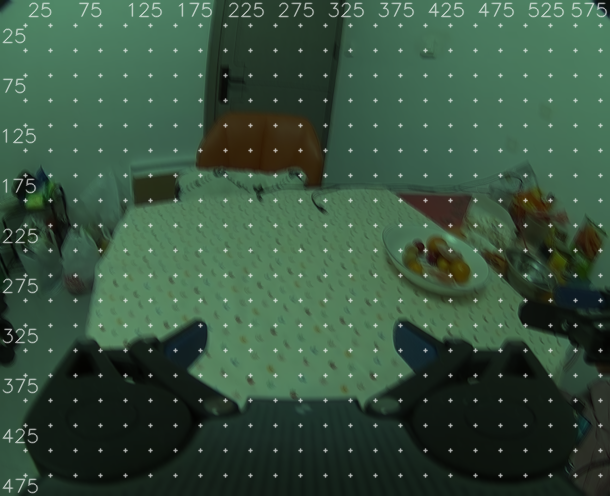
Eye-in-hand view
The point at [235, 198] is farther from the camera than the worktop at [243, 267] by 22.0 cm.
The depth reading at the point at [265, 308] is 35.4 cm.
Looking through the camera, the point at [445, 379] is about 6.9 cm away.
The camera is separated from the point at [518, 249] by 49.0 cm.
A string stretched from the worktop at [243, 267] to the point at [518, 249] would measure 56.4 cm.
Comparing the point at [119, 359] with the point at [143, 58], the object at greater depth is the point at [143, 58].
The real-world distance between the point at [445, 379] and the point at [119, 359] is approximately 10.6 cm.
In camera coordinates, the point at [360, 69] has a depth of 146.6 cm.
